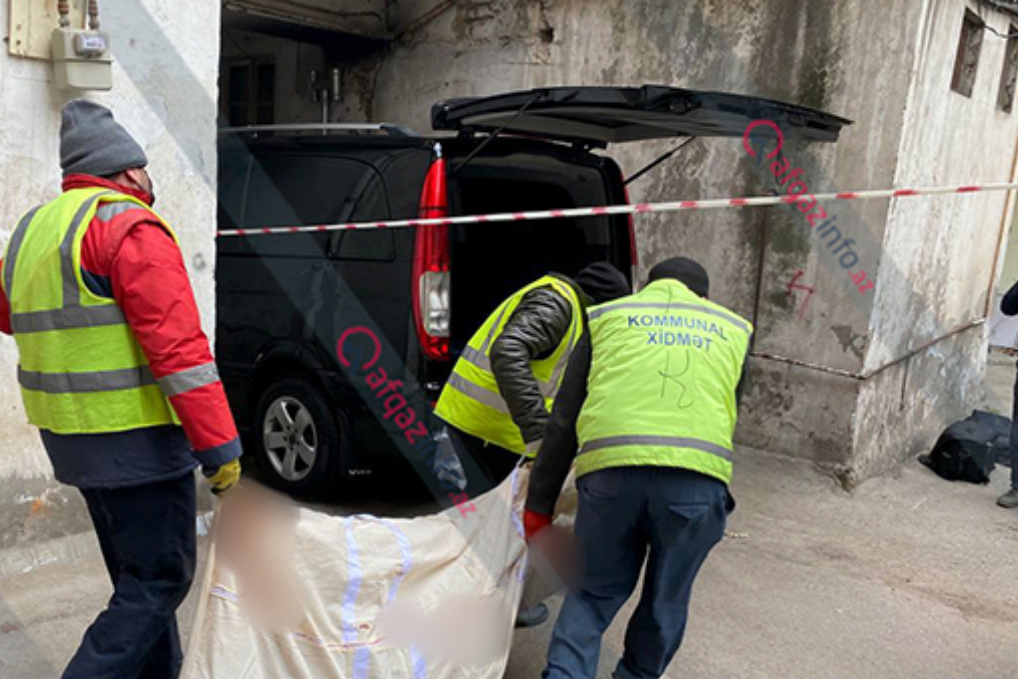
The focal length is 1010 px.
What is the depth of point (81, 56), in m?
3.91
